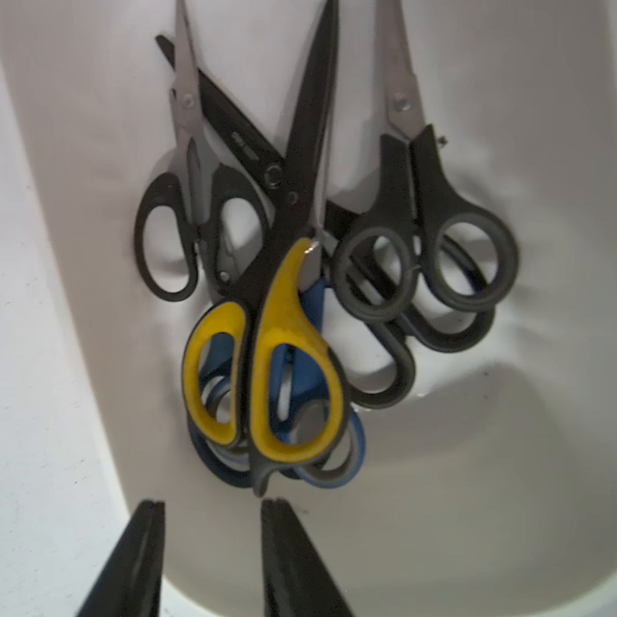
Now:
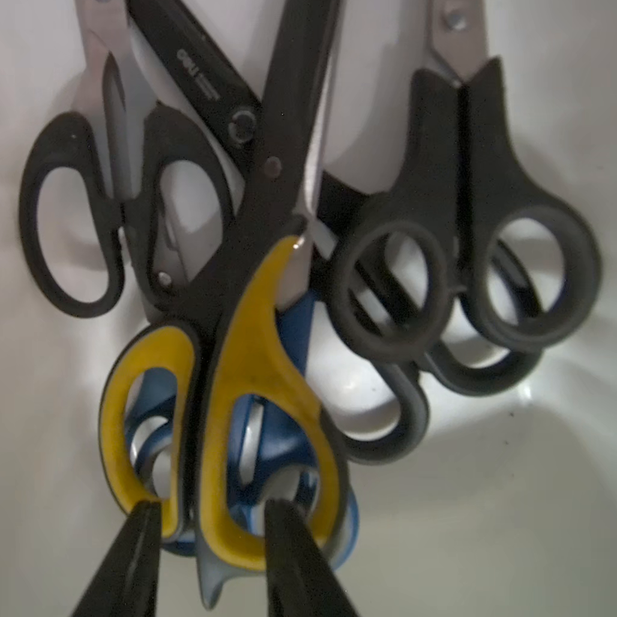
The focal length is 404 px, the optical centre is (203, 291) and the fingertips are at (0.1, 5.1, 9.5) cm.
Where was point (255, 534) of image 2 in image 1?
[290, 444]
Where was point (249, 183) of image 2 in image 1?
[278, 209]
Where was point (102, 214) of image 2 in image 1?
[185, 234]
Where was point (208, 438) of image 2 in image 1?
[255, 374]
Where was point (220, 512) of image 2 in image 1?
[264, 425]
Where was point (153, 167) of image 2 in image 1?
[217, 203]
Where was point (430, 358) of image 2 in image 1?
[410, 324]
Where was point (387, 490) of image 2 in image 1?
[397, 436]
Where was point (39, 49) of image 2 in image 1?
[149, 137]
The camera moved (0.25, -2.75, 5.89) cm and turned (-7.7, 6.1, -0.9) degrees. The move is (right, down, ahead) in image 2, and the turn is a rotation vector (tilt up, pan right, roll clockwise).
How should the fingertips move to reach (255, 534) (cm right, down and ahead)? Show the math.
Match in image 1: (290, 444)
Lens distortion: small
Without the rotation = (290, 444) rotated by (7.7, -6.1, 0.9) degrees = (241, 384)
Parallax in y = 384 − 534 = -150 px
Pixels from centre = 384 − 291 = 93 px
Depth = (focal length × move down − pixels from centre × move ahead) / parallax = (404 × (-2.75) − 93 × 5.89) / (-150) = (-1111 − 547.77) / (-150) = -1658.77 / (-150) = 11.1 cm
Right of the camera ≈ 1.4 cm
Down from the camera ≈ 6.2 cm
Offset = (right, down, depth) − fingertips = (1.4, 6.2, 11.1) − (0.1, 5.1, 9.5) = (1.3, 1.1, 1.6) cm
Would the fingertips close on that exact spot? maybe
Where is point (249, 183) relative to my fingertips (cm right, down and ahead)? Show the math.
Match in image 1: (278, 209)
Lens distortion: small, but non-square pixels can throw off triangulation
Depth ≈ 10.3 cm
Right of the camera ≈ 1.2 cm
Down from the camera ≈ -2.6 cm
Offset = (right, down, depth) − fingertips = (1.2, -2.6, 10.3) − (0.1, 5.1, 9.5) = (1.1, -7.7, 0.8) cm
Would the fingertips close on that exact spot? no
